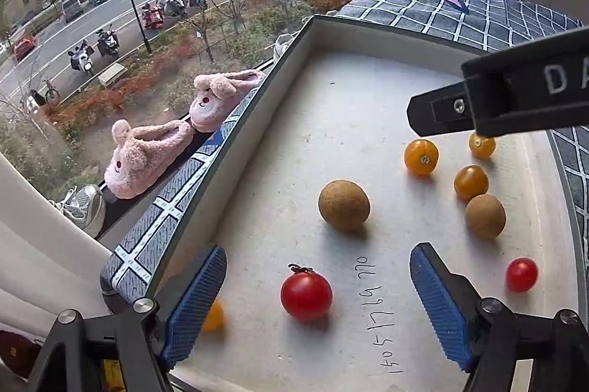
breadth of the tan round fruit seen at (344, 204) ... 0.027 m
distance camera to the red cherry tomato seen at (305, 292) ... 0.116 m
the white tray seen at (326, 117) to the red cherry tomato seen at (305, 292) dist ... 0.130 m
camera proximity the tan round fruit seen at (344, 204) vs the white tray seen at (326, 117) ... the tan round fruit
